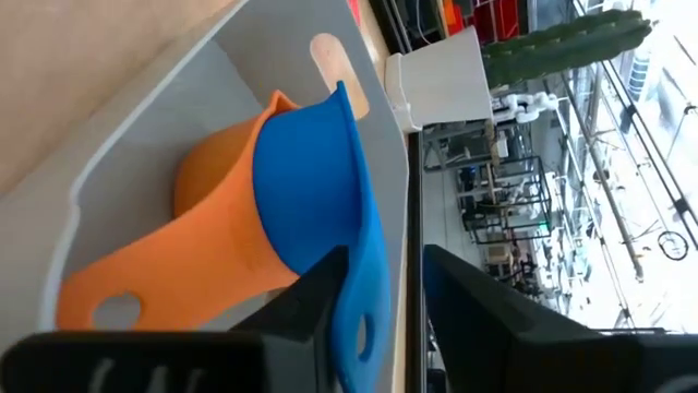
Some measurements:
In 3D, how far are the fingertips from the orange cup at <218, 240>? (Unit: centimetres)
approximately 5.3 centimeters
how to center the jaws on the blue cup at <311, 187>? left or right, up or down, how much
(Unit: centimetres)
left 2.4 centimeters, up 1.7 centimeters
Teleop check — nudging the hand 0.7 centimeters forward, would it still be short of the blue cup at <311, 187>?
yes
